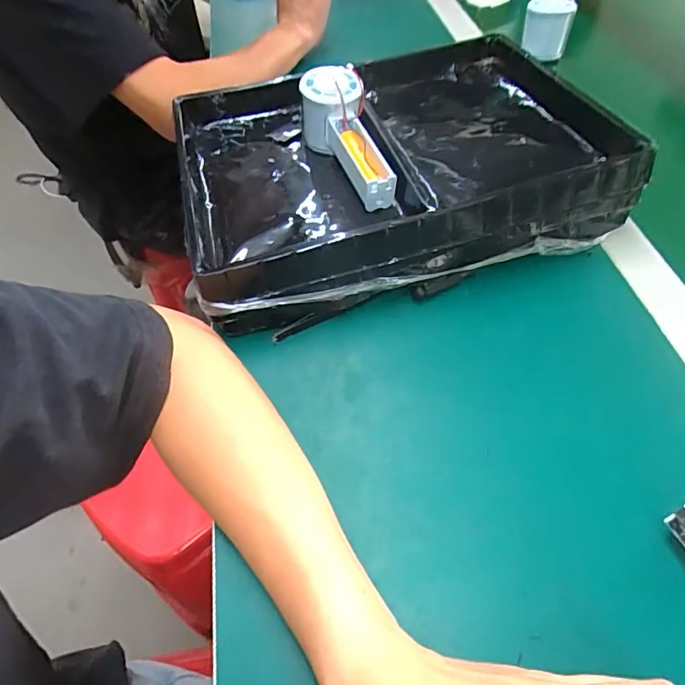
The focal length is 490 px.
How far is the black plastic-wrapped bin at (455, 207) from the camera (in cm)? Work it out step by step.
Edge pixels: (185, 242), (653, 143)
Physical size ~ 45.9 cm
Size in the image = sqrt((653 - 185)**2 + (242 - 143)**2) = 478 px
Depth = focal length * physical size / size in the image = 490 * 45.9 / 478 = 47.1 cm
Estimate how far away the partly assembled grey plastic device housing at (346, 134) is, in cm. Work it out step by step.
Edge pixels: (317, 66), (369, 212)
Physical size ~ 13.9 cm
Size in the image = sqrt((369 - 317)**2 + (212 - 66)**2) = 155 px
Depth = focal length * physical size / size in the image = 490 * 13.9 / 155 = 43.9 cm
